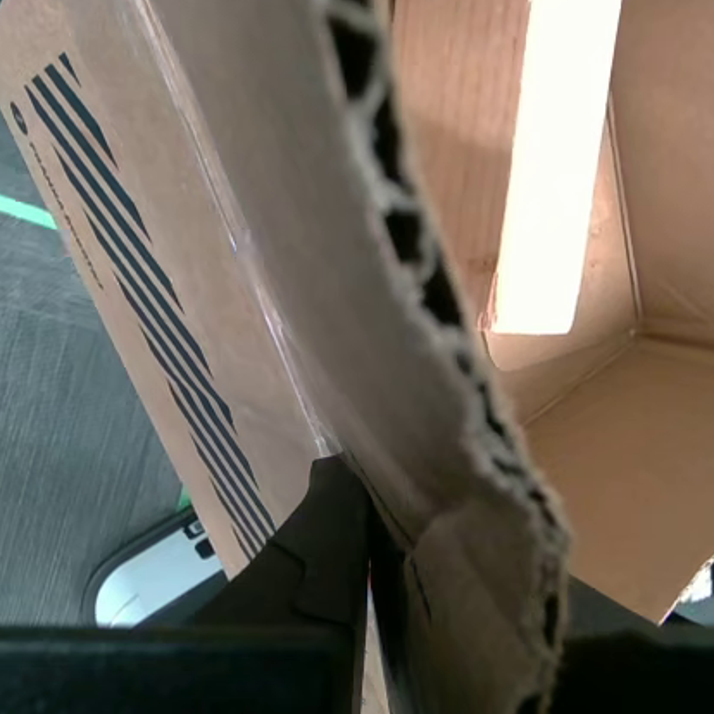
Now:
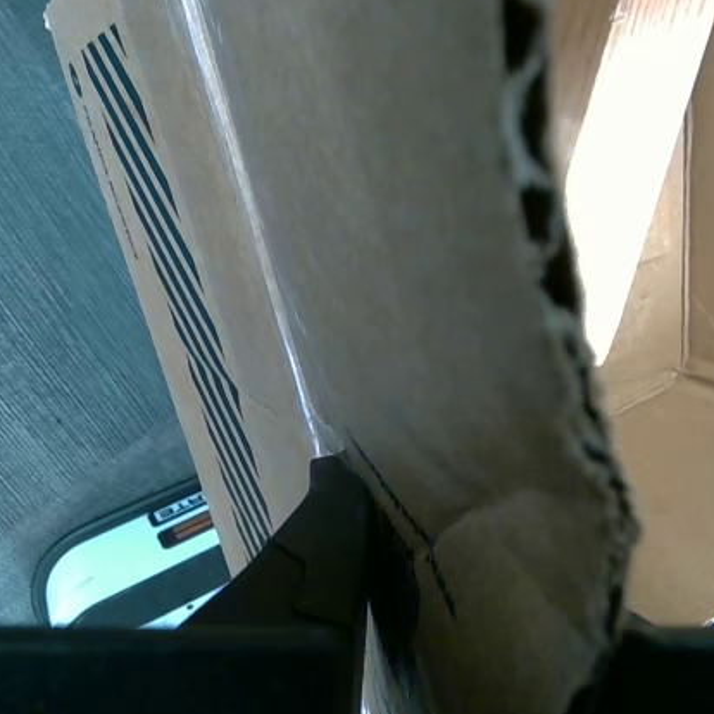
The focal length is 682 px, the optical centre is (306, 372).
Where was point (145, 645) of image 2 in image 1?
on the gripper
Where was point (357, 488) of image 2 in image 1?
on the gripper
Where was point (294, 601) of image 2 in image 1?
on the gripper
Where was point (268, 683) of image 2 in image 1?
on the gripper
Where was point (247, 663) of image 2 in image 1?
on the gripper
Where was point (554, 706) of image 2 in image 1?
on the gripper
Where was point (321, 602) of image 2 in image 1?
on the gripper
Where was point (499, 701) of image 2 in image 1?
on the gripper
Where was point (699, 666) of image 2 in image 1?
on the gripper
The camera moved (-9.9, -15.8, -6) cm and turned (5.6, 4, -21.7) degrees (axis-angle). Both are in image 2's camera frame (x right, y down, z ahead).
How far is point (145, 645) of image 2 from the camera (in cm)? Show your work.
Match in image 1: it moves with the camera, so can't triangulate
Depth: about 3.3 cm
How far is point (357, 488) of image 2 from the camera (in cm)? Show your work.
Match in image 1: it moves with the camera, so can't triangulate
Depth: about 8.9 cm
